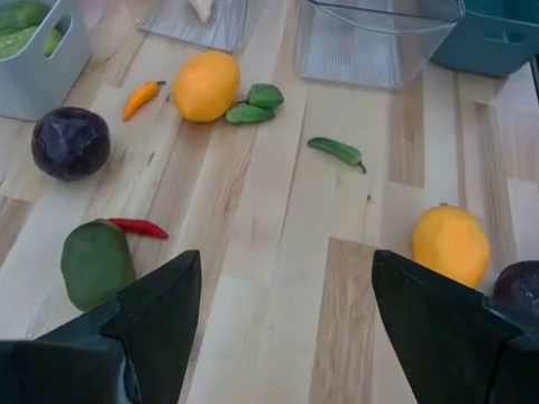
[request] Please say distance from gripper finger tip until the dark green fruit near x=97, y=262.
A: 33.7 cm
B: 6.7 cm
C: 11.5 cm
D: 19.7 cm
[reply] D: 19.7 cm
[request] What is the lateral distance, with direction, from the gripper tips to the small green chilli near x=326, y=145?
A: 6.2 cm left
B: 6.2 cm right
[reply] B: 6.2 cm right
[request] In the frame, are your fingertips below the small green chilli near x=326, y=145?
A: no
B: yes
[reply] B: yes
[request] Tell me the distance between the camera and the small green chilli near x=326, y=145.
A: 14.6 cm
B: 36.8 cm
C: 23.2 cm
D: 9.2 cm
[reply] B: 36.8 cm
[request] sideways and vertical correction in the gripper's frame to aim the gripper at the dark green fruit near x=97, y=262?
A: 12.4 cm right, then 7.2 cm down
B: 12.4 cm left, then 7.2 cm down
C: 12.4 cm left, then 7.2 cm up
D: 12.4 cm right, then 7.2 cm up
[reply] B: 12.4 cm left, then 7.2 cm down
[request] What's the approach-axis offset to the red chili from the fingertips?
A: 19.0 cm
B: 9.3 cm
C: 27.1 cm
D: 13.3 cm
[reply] A: 19.0 cm
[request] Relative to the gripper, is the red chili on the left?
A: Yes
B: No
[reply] A: Yes
